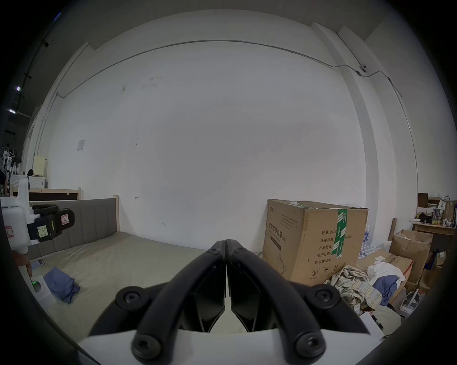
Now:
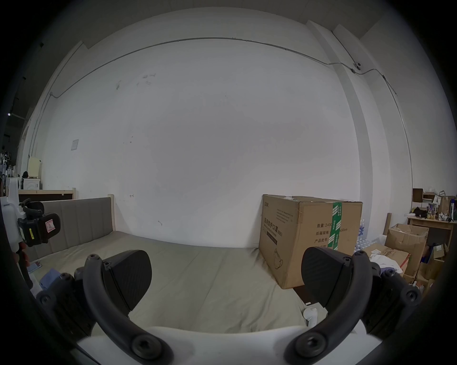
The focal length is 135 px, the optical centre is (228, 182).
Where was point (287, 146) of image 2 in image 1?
[293, 150]
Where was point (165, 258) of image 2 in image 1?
[168, 260]
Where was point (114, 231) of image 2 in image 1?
[118, 232]
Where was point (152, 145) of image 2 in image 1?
[157, 148]
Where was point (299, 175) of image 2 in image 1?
[305, 180]
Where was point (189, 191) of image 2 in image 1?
[194, 194]
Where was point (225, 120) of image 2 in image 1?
[231, 124]
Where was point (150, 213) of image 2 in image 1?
[155, 215]
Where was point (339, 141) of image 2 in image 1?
[345, 146]
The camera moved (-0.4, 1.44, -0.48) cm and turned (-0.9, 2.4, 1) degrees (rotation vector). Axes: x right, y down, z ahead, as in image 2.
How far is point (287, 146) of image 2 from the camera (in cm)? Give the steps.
Same point in image 1: (293, 150)
Lens distortion: too large to triangulate
Depth by eye ≈ 118.6 cm
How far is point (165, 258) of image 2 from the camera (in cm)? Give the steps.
Same point in image 1: (168, 260)
Lens distortion: too large to triangulate
Depth by eye ≈ 80.2 cm
